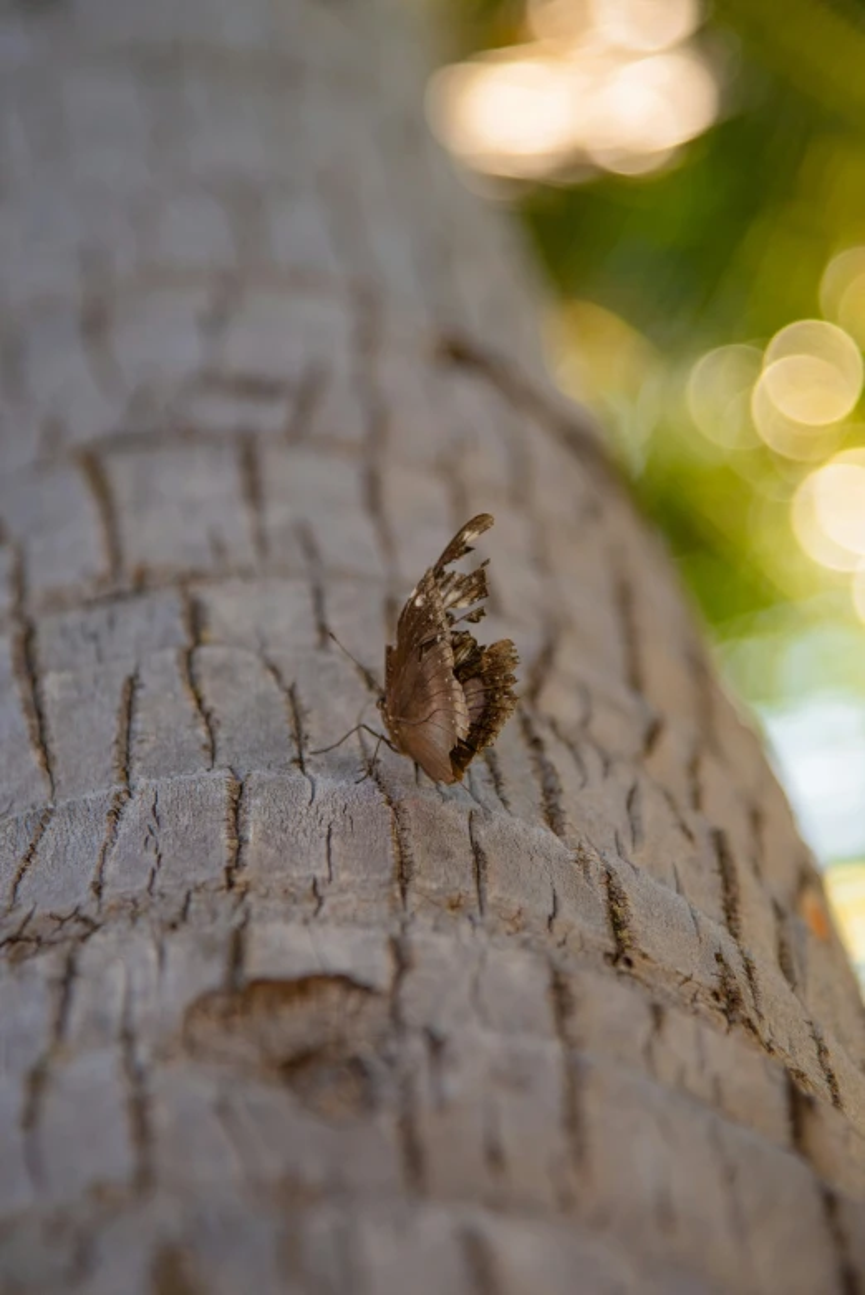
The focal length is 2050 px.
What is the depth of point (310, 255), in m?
0.624
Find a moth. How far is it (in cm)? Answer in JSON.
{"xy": [448, 669], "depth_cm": 44.2}
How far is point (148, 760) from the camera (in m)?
0.417
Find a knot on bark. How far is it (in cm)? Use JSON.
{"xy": [300, 1039], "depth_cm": 34.7}
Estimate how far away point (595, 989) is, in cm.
36.5
